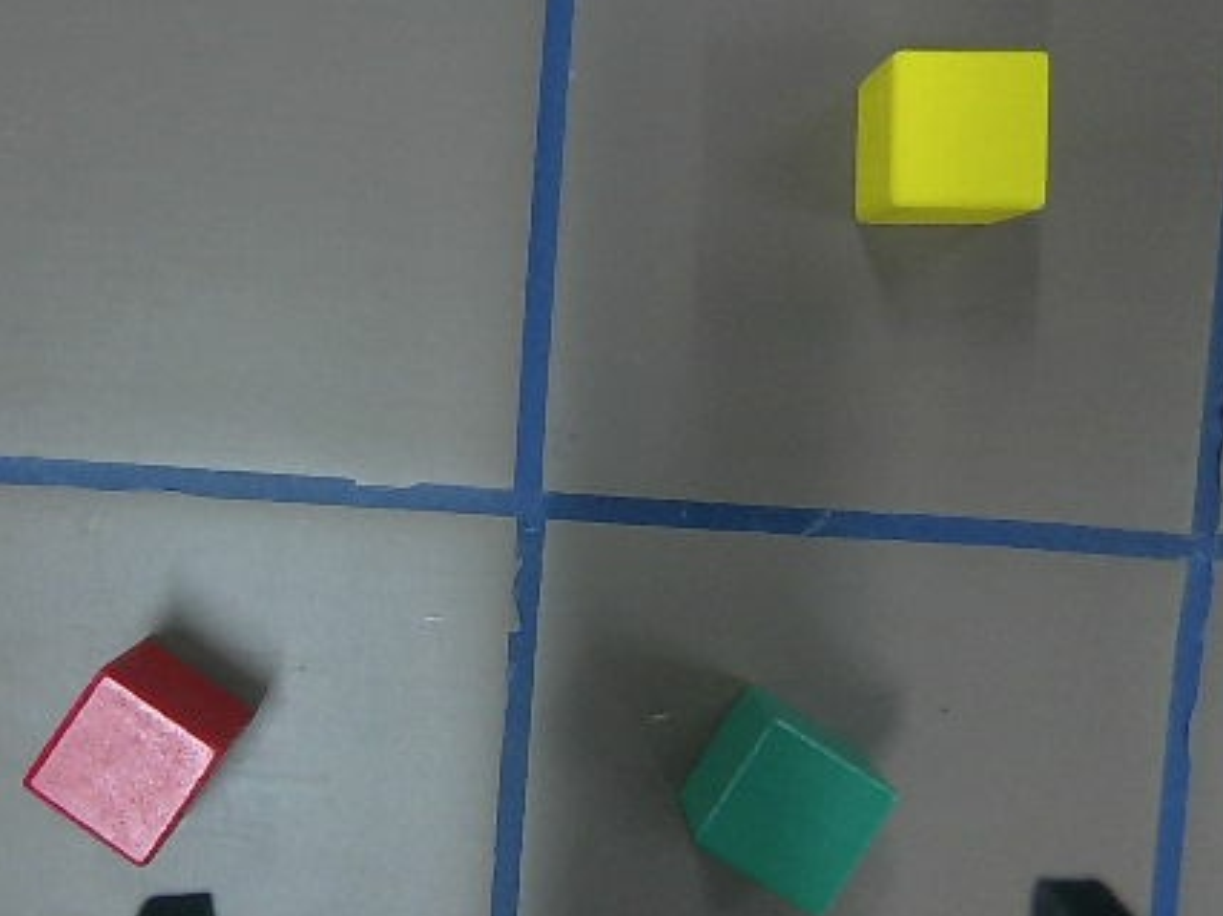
To grasp the red block, the gripper must open about 1.9 in.
The distance between the lens and the red block is 16.9 in.
